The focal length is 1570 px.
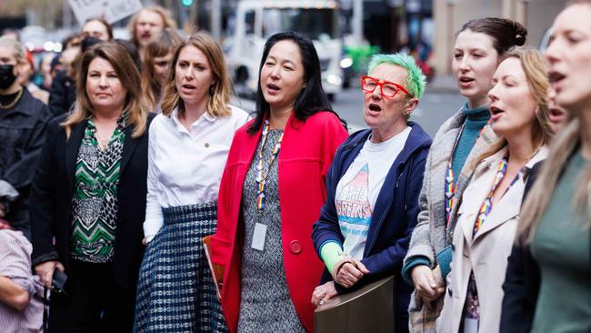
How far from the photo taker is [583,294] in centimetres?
409

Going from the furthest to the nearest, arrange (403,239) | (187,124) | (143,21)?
(143,21), (187,124), (403,239)

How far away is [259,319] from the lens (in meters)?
7.97

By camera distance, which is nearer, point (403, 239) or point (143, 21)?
point (403, 239)

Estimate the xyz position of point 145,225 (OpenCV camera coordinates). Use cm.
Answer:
(-86, 34, 900)

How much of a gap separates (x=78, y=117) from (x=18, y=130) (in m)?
2.27

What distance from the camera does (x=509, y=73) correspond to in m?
5.87

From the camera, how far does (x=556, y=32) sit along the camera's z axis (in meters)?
4.36

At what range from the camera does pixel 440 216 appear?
21.5 feet

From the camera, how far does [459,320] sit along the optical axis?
5.83 metres

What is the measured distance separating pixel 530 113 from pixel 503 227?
489 millimetres

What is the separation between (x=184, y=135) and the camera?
8971 mm

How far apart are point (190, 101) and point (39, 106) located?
3.26 m

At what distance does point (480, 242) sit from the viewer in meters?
5.70

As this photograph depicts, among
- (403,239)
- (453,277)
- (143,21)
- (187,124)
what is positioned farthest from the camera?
(143,21)

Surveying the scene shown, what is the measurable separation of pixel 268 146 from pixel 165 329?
1.20 meters

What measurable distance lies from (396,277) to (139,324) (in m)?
2.13

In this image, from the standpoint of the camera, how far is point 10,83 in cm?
1208

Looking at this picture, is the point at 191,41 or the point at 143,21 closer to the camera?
the point at 191,41

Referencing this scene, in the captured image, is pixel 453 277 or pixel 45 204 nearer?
pixel 453 277

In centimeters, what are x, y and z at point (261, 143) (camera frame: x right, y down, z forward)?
(-18, -12, 819)

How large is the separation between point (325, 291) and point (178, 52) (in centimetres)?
243

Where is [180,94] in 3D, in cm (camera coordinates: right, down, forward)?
(-66, -42, 906)
